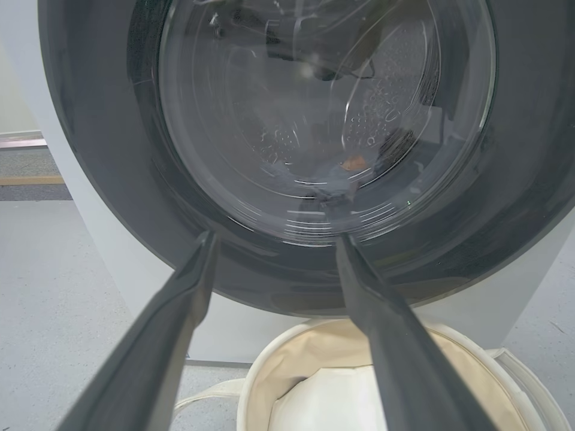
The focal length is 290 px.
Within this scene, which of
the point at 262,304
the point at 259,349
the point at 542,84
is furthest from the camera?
the point at 259,349

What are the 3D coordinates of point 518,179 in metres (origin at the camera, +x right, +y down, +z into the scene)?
(0.212, -0.032, 0.265)

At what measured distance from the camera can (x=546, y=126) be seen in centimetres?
23.6

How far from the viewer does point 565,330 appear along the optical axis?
0.60 metres

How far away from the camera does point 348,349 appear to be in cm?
44.2

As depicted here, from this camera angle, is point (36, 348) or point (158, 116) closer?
point (158, 116)

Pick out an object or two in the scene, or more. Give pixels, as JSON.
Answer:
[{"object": "clothes", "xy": [336, 179]}]

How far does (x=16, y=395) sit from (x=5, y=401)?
0.02m

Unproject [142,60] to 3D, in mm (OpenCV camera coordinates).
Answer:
(-135, -144, 268)

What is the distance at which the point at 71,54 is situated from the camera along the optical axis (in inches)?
9.65

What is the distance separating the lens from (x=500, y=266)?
0.31m

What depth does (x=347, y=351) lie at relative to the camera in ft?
1.45

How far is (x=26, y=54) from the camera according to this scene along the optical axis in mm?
263

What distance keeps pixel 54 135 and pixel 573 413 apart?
86.4 centimetres

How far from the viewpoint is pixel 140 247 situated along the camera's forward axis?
40.9 cm

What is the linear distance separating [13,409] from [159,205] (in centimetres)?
60.2

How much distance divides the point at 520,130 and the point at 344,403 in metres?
0.40
